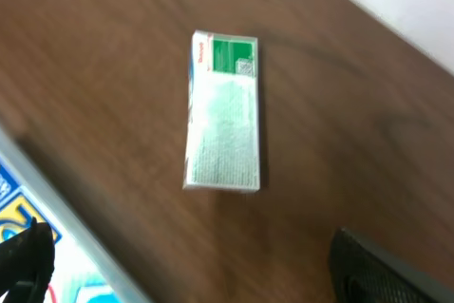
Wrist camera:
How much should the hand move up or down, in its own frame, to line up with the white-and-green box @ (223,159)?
Down 3.1cm
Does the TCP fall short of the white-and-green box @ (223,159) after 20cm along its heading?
No
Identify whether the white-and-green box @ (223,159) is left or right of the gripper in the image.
right
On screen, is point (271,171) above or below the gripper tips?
Above
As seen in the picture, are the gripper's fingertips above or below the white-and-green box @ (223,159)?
Below
